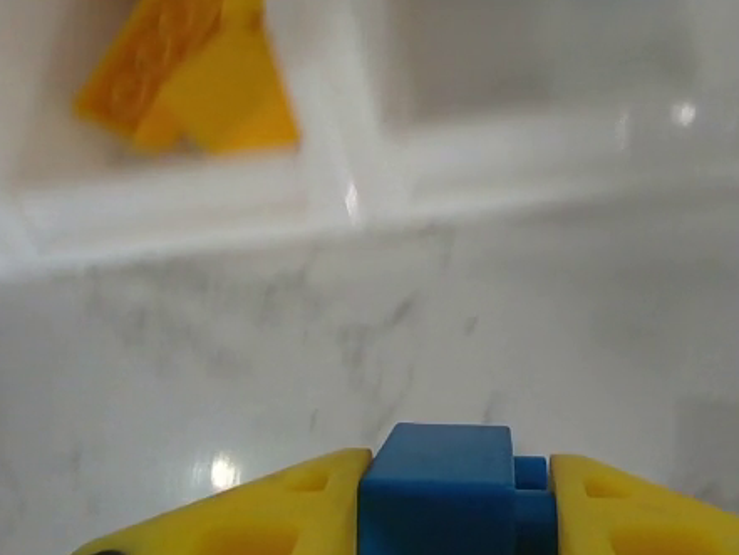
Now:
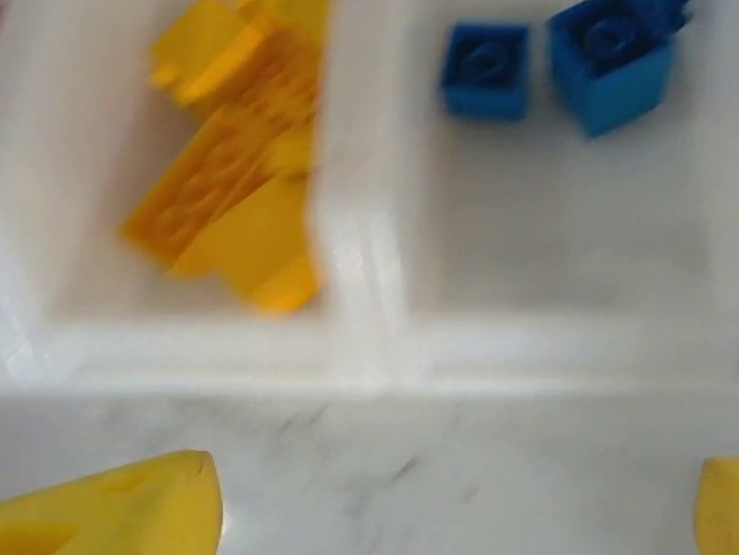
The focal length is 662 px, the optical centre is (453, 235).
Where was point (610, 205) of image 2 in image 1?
[587, 23]
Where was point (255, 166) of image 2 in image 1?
[209, 21]
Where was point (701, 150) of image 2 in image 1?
out of view
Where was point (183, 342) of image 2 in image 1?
[153, 196]
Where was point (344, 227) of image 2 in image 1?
[303, 31]
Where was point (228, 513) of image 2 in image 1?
[226, 377]
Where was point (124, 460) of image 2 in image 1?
[114, 340]
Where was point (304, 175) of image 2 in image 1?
[259, 14]
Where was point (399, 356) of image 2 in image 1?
[379, 178]
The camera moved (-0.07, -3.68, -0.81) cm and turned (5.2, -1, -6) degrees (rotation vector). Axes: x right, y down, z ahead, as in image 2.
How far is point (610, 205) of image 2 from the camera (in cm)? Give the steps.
Match in image 1: (587, 23)
Lens distortion: small
Without the rotation = (587, 23) rotated by (-5.2, 1, 6) degrees = (614, 102)
Parallax in y = 102 − 205 = -103 px
Pixels from centre = 102 − 235 = -133 px
Depth = (focal length × move down − pixels from centre × move ahead) / parallax = (662 × (-3.68) − (-133) × (-0.81)) / (-103) = (-2436.16 − 107.73) / (-103) = -2543.89 / (-103) = 24.7 cm
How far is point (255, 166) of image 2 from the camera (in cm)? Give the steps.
Match in image 1: (209, 21)
Lens distortion: small
Without the rotation = (209, 21) rotated by (-5.2, 1, 6) degrees = (248, 64)
Parallax in y = 64 − 166 = -102 px
Pixels from centre = 64 − 235 = -171 px
Depth = (focal length × move down − pixels from centre × move ahead) / parallax = (662 × (-3.68) − (-171) × (-0.81)) / (-102) = (-2436.16 − 138.51) / (-102) = -2574.67 / (-102) = 25.2 cm
